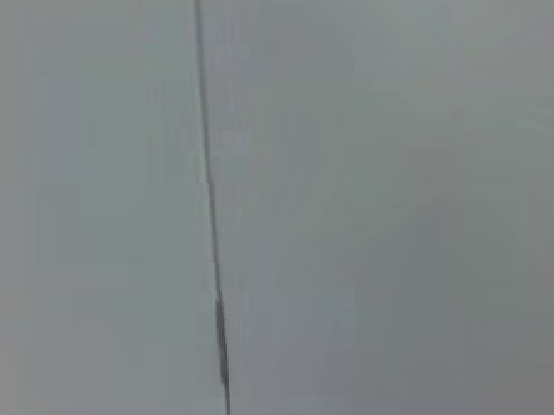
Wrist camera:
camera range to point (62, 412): 27.3 inches
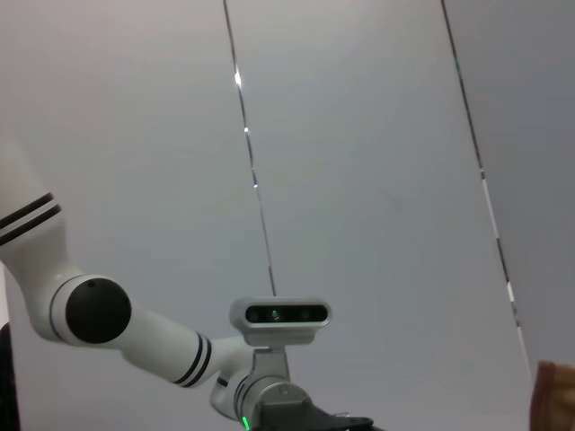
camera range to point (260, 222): 34.5 inches
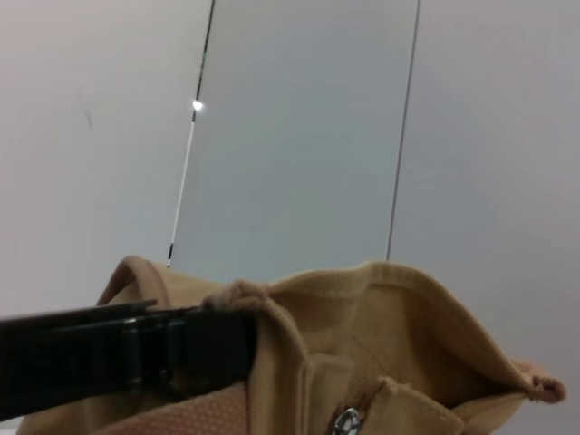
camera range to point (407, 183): 23.5 inches
